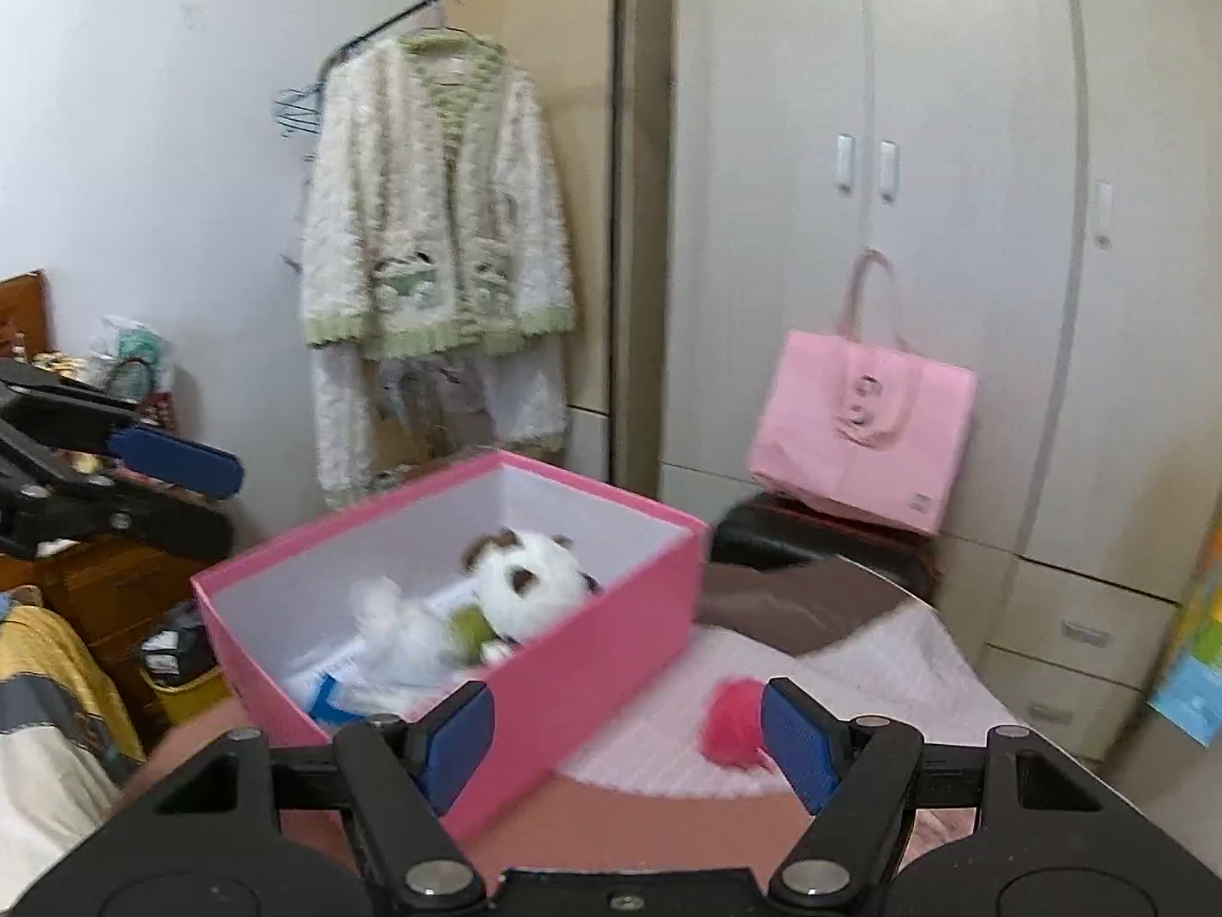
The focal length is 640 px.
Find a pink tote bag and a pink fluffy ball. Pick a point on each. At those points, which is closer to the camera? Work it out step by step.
Pink tote bag: at (861, 427), depth: about 89.8 cm
Pink fluffy ball: at (732, 723), depth: about 37.0 cm
Depths: 37.0 < 89.8
Closer to the camera: pink fluffy ball
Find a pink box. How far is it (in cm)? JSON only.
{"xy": [583, 671], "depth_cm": 35.8}
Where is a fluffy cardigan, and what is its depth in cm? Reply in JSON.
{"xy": [436, 200], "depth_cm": 99.2}
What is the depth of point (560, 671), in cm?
33.6
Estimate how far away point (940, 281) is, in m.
0.839
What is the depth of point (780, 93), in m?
0.827
